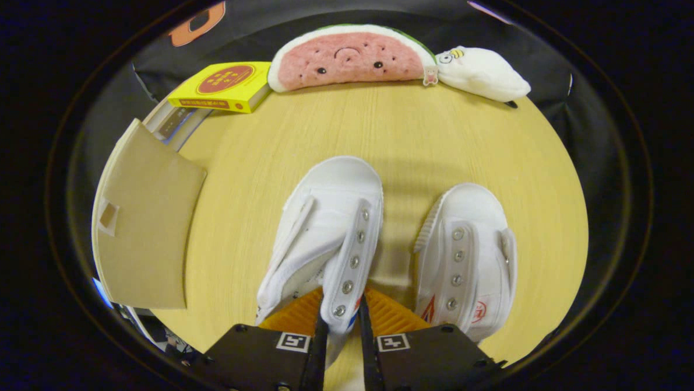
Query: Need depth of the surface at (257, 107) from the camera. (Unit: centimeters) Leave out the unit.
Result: 30.1
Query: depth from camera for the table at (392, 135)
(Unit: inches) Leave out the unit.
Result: 8.9
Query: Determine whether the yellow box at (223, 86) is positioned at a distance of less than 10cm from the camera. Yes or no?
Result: No.
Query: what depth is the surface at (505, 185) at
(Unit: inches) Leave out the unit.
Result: 7.0
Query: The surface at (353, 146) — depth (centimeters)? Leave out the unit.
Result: 22.6
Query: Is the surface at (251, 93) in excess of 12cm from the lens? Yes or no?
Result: Yes.
